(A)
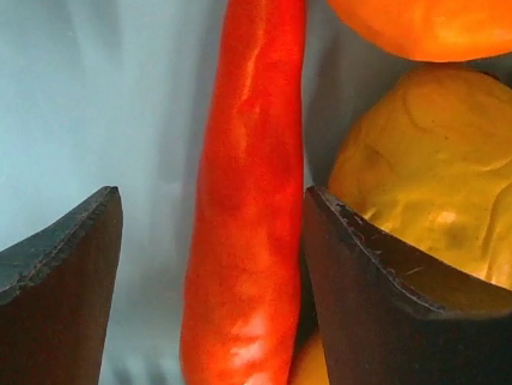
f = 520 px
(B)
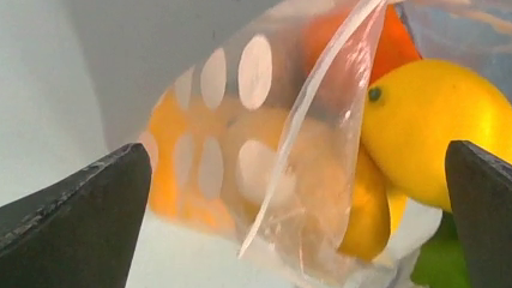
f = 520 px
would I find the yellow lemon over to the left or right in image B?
right
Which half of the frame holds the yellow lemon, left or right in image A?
right
